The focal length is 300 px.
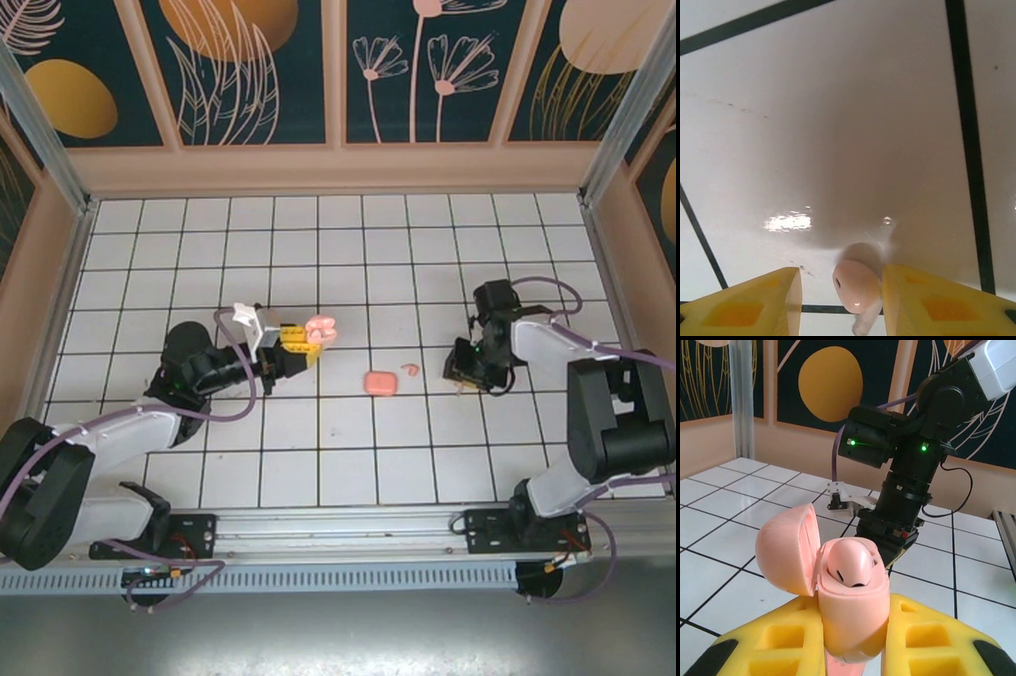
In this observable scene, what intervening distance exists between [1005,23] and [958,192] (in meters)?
0.04

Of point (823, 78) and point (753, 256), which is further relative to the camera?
point (753, 256)

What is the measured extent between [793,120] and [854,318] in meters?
0.08

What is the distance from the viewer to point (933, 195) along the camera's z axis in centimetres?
8.6

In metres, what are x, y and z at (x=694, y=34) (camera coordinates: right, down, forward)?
(-0.044, -0.038, 0.084)

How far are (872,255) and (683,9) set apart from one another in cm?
9.2

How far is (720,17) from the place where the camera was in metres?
0.08

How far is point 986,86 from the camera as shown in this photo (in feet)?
0.24

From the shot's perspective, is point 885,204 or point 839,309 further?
point 839,309

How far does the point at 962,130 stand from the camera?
0.254ft

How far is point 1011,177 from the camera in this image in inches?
3.11

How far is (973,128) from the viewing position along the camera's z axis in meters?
0.08

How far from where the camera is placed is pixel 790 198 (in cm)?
9.8

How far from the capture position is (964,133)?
3.05 inches

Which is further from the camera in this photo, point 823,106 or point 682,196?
point 682,196

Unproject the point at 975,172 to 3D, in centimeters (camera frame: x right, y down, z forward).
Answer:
(3.3, 0.1, 8.0)

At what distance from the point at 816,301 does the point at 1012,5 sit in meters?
0.11

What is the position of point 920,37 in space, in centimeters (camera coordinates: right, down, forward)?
(1.7, -3.0, 7.1)

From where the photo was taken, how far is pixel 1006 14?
0.217 ft

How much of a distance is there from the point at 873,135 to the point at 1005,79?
3.4 centimetres
